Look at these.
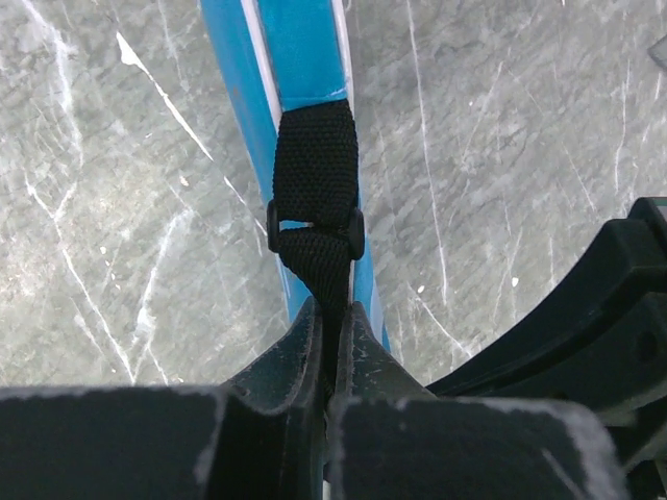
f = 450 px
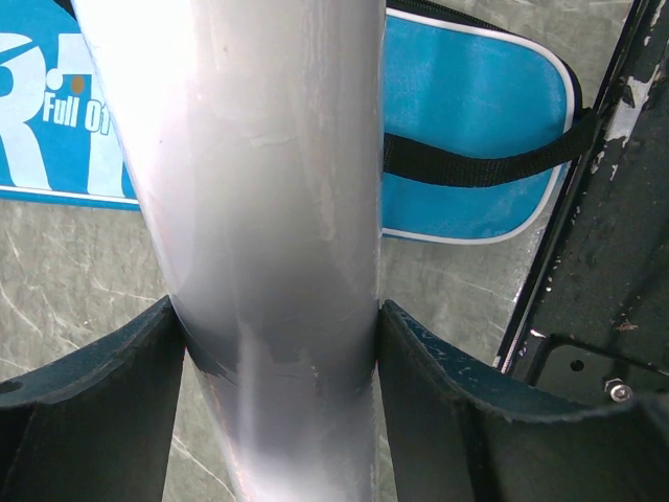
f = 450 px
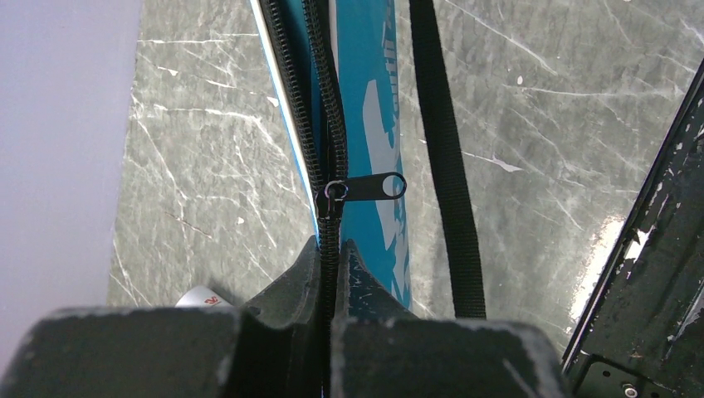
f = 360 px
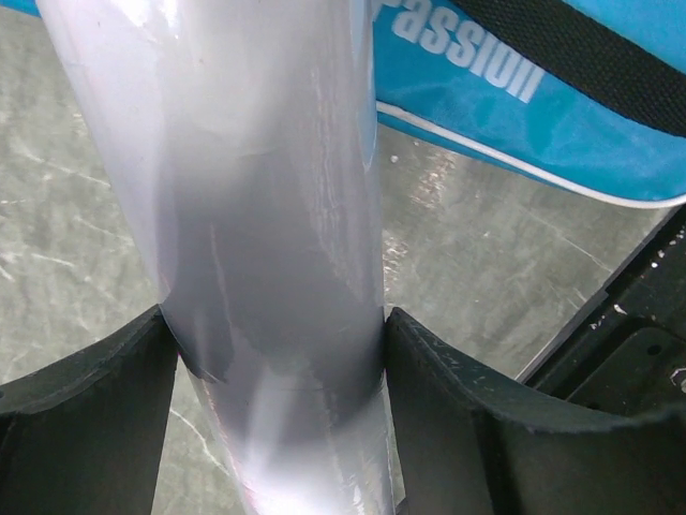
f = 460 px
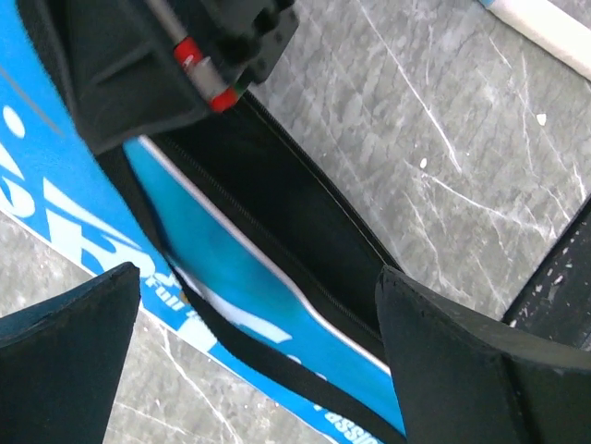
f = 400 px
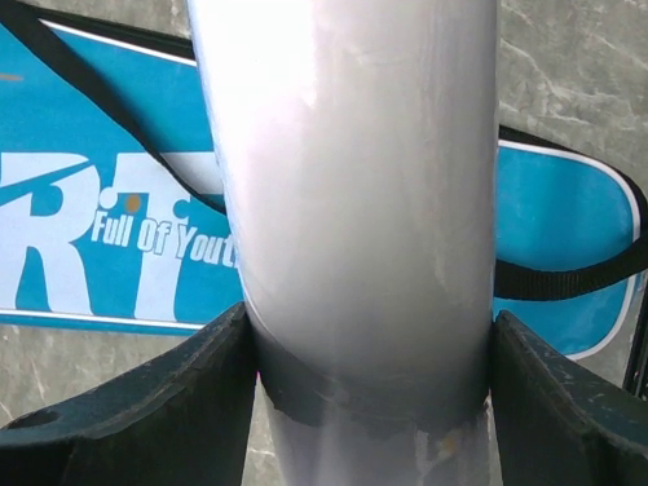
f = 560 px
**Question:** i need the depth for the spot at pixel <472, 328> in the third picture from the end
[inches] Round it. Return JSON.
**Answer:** {"result_in": 9}

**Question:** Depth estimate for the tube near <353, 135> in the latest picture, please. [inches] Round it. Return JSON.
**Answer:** {"result_in": 4}

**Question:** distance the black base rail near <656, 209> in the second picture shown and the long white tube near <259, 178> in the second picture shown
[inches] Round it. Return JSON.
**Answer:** {"result_in": 9}

